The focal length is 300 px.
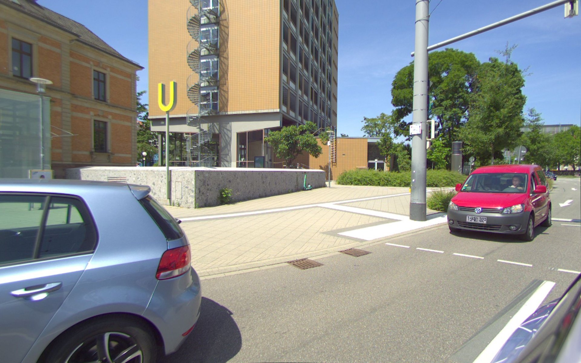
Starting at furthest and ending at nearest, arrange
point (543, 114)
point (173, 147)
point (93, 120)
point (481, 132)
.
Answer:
point (173, 147) → point (93, 120) → point (543, 114) → point (481, 132)

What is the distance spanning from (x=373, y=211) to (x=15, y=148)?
14.4m

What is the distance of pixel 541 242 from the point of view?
6.68 meters

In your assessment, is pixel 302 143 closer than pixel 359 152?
Yes

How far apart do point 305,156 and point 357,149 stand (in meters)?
6.22

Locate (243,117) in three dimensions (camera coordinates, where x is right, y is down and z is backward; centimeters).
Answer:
(-496, -673, -3476)

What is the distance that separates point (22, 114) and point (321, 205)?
1272 cm

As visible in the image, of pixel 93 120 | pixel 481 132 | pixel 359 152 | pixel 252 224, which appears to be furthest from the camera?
pixel 359 152

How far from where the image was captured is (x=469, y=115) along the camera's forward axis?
677 inches

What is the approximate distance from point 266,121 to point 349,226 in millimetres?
26955

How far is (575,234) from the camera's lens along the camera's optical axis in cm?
739

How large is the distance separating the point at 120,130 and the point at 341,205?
24.0m

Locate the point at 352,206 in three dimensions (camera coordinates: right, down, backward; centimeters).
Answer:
(260, 110, -1194)

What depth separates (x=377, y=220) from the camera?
30.5 feet

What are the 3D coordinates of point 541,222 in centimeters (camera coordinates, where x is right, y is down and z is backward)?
(666, 111, -785)

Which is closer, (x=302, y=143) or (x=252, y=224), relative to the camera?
(x=252, y=224)

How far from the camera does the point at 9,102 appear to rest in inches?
471

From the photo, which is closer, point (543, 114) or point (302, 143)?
point (543, 114)

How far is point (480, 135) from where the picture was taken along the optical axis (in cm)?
1490

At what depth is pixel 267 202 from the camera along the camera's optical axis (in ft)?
41.6

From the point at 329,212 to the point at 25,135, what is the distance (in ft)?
42.1

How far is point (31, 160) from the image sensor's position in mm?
12794

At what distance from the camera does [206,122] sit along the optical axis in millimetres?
36151
